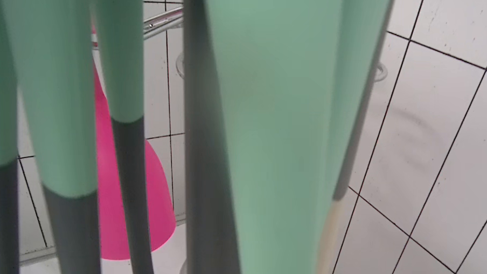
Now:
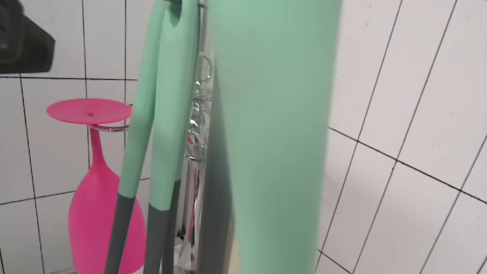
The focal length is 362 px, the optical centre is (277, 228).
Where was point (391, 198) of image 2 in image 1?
out of view
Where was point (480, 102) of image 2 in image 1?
out of view
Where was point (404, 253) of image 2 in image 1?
out of view
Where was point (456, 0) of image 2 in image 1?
out of view
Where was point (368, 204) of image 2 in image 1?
out of view
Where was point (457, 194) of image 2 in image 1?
out of view
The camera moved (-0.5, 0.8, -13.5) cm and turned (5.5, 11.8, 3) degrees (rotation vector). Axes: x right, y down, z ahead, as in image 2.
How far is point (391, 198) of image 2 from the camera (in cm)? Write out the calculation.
Match in image 1: out of view, so can't triangulate
Depth by eye ≈ 44.2 cm
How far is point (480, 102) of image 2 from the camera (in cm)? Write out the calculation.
Match in image 1: out of view, so can't triangulate
Depth by eye ≈ 35.3 cm
